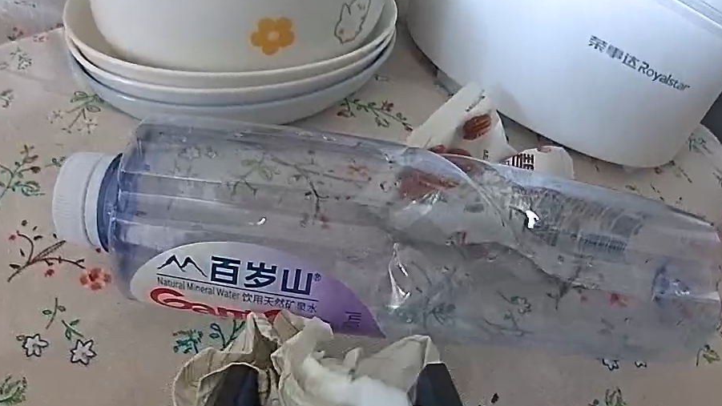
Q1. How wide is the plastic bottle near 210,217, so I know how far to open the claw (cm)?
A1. 5.4

